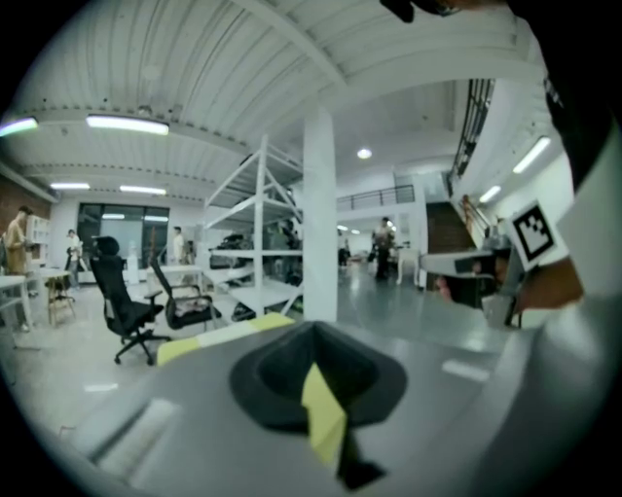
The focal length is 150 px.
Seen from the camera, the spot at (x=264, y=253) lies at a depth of 1.06 m.
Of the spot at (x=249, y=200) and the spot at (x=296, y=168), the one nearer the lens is the spot at (x=249, y=200).
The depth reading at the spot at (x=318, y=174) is 1.26 m.
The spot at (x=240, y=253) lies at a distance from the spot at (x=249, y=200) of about 0.44 m.
